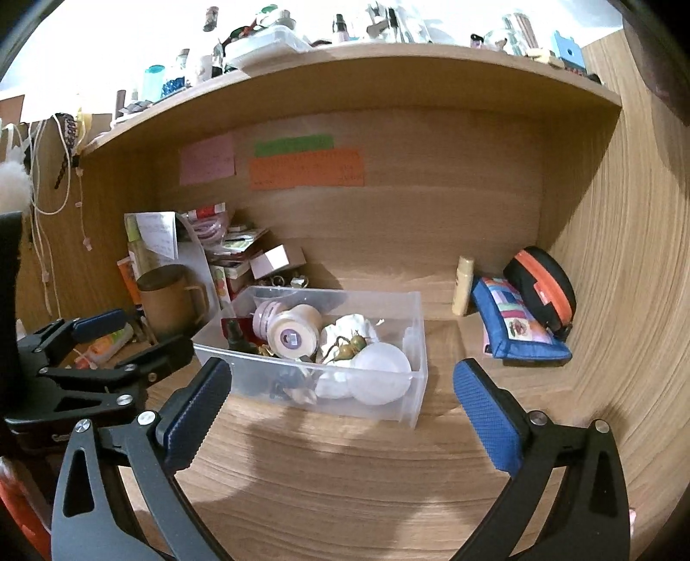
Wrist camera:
Of the spot at x=377, y=278 and the spot at x=480, y=329, the one farther from the camera is the spot at x=377, y=278.
Of the spot at x=398, y=274 and the spot at x=429, y=196, the one farther from the camera is the spot at x=398, y=274.
Of the spot at x=458, y=190 and the spot at x=531, y=288, the one farther from the camera is the spot at x=458, y=190.
In this image, the depth of the spot at x=402, y=193 is roughly 41 cm.
A straight line from the spot at x=531, y=288 to the spot at x=398, y=274 would be 23 cm long.
